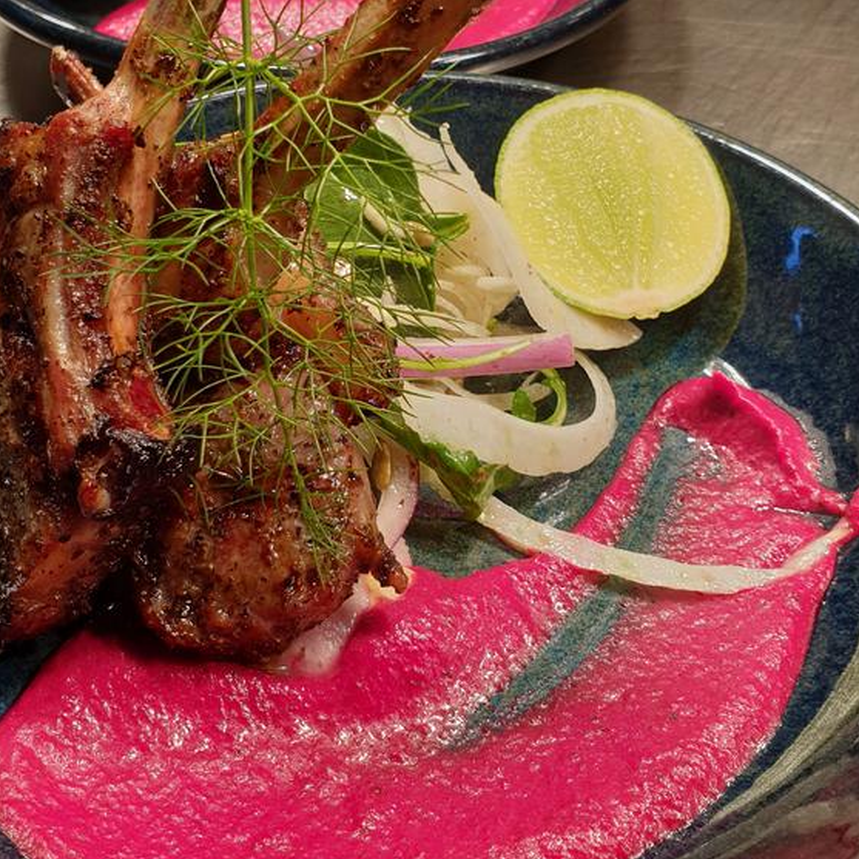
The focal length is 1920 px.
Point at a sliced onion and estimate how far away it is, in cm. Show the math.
Location: (651, 563)
Edge pixels: (478, 520), (848, 538)
Span in the image = sqrt((848 - 478)^2 + (538 - 520)^2) = 370 px
True span ≈ 6.7 cm
Depth = focal length * true span / span in the image = 1920 * 6.7 / 370 = 34.8 cm
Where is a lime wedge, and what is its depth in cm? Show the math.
Location: (614, 202)
Edge pixels: (522, 116), (704, 289)
Span in the image = sqrt((704 - 522)^2 + (289 - 116)^2) = 251 px
True span ≈ 5.1 cm
Depth = focal length * true span / span in the image = 1920 * 5.1 / 251 = 39.0 cm
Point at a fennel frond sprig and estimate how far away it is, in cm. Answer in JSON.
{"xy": [267, 281], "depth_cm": 33.3}
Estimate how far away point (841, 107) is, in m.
0.509
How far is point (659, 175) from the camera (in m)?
0.389
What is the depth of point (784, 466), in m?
0.356
